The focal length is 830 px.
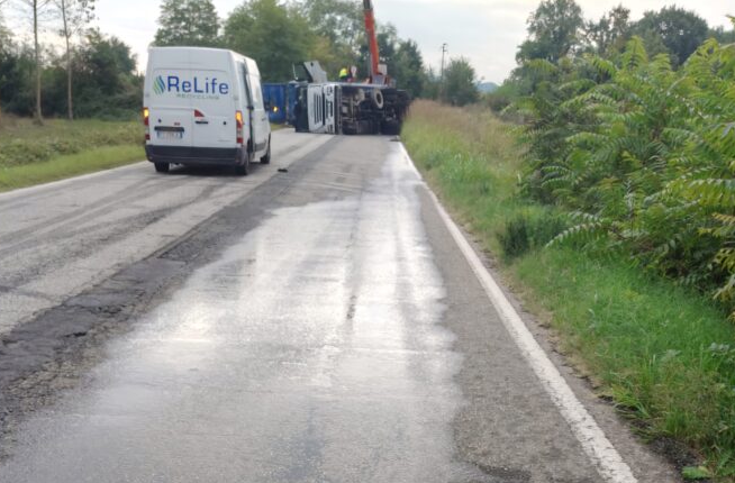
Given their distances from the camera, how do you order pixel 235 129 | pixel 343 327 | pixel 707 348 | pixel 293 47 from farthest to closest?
pixel 293 47 > pixel 235 129 > pixel 343 327 > pixel 707 348

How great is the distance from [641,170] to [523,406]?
5.56m

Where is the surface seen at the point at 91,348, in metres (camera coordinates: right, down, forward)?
(-1.90, 0.74, 5.72)

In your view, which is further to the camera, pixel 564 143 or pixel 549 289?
pixel 564 143

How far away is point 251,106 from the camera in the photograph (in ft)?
60.4

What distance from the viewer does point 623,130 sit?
10.2 meters

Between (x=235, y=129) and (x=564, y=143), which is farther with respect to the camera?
(x=235, y=129)

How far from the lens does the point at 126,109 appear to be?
60.0 meters

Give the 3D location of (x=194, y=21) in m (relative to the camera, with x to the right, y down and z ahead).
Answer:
(-15.28, -19.47, 73.64)

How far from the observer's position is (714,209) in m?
6.84

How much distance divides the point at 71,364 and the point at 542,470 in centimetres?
309

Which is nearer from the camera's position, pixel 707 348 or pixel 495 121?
pixel 707 348

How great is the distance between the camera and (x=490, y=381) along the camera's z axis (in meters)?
5.37

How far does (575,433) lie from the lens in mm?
4508

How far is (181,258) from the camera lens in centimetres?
915

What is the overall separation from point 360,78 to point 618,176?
198 feet

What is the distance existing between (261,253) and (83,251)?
1.96 metres

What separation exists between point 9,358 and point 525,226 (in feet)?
21.1

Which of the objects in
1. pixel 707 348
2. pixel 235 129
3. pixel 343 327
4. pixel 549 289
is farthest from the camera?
pixel 235 129

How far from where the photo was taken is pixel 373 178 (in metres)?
19.8

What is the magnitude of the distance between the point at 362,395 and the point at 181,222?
7170 mm

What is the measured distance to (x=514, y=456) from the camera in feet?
13.6

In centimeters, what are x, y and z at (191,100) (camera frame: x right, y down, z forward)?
(-368, -295, 1737)
